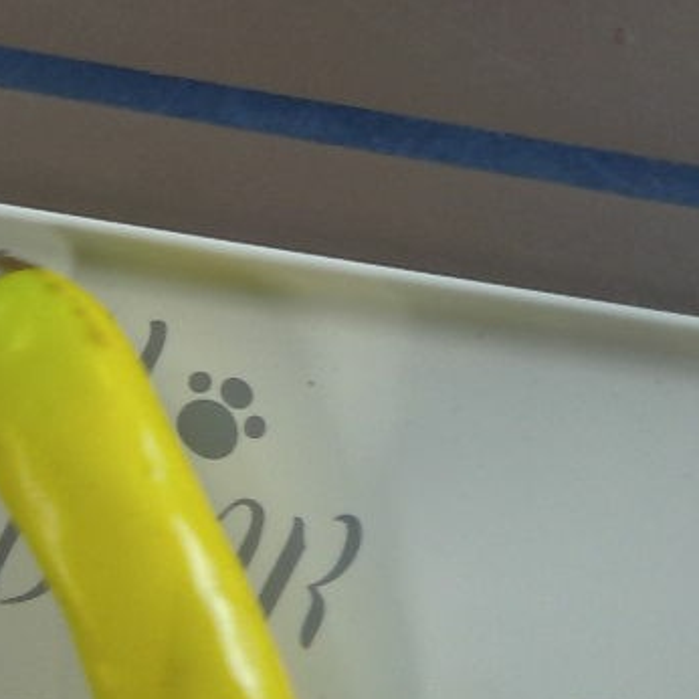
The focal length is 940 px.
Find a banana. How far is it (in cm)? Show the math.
Location: (91, 473)
Endpoints: (24, 535), (187, 459)
Size in pixels = sqrt((187 - 24)**2 + (535 - 459)**2) = 180 px
Real size ~ 3.4 cm
Depth = focal length * real size / size in pixels = 940 * 3.4 / 180 = 17.8 cm
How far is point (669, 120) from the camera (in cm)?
22.0
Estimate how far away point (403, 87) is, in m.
0.222
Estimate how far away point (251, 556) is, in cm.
20.8
